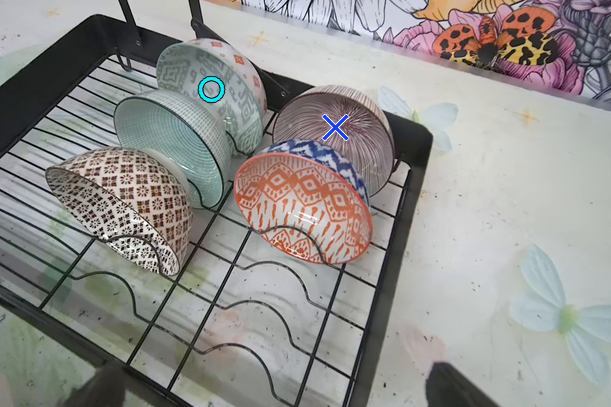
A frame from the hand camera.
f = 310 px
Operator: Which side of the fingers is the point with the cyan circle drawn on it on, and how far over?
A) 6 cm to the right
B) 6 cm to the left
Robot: B) 6 cm to the left
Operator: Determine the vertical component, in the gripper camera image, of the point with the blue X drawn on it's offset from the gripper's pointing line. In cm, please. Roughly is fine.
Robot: 1 cm up
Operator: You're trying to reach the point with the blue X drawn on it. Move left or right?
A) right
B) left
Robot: A) right
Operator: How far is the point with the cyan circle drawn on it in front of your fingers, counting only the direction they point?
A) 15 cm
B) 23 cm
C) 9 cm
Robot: B) 23 cm
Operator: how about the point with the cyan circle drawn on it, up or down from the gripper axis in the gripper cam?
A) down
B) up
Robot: B) up
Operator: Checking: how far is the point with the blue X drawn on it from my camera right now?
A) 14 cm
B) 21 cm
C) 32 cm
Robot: C) 32 cm
